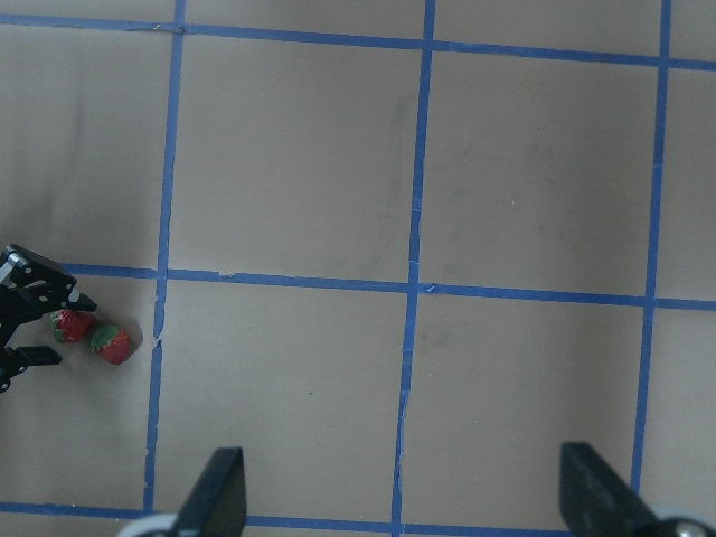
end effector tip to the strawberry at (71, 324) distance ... 42 cm
